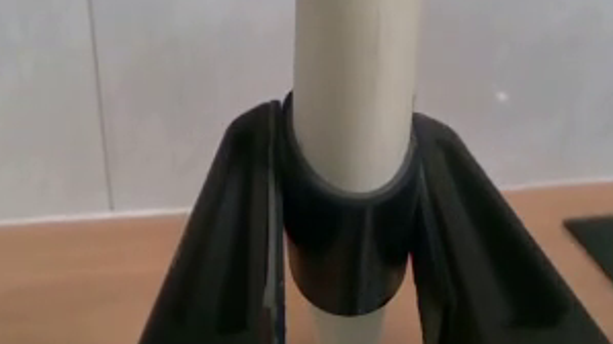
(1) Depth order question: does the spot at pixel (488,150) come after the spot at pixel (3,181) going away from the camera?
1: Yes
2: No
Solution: 1
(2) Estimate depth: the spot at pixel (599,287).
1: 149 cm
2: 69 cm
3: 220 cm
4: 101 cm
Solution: 2
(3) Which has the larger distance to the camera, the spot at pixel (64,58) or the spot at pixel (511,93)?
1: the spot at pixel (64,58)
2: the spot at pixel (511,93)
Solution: 2
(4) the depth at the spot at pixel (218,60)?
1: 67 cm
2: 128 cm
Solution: 1
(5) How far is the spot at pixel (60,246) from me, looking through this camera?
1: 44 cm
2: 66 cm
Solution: 2
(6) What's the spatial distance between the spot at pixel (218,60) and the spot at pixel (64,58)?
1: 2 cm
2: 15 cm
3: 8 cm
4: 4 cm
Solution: 2
